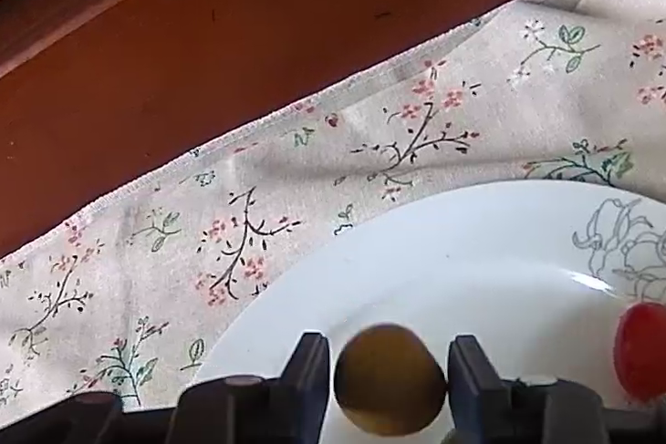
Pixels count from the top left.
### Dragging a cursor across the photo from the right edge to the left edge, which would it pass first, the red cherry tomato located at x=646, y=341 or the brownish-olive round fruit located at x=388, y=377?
The red cherry tomato.

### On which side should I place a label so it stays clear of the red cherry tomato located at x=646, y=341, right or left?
Left.

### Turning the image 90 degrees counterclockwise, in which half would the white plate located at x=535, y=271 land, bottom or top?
Top.

